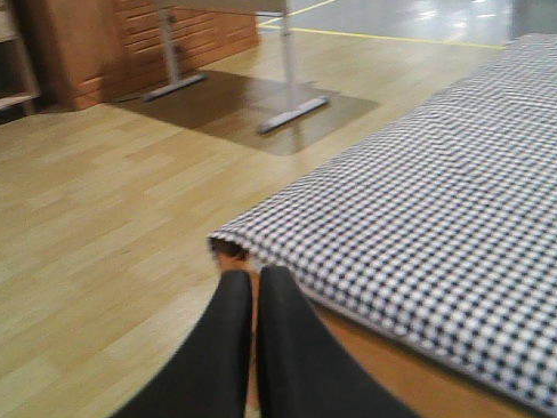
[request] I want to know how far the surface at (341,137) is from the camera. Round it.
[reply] About 101 inches.
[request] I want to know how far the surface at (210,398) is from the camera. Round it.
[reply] About 3 inches.
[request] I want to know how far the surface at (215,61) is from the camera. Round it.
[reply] About 156 inches.
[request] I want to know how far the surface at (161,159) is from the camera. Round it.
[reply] About 101 inches.
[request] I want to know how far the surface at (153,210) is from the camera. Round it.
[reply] About 84 inches.
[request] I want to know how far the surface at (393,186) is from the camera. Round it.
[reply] About 43 inches.
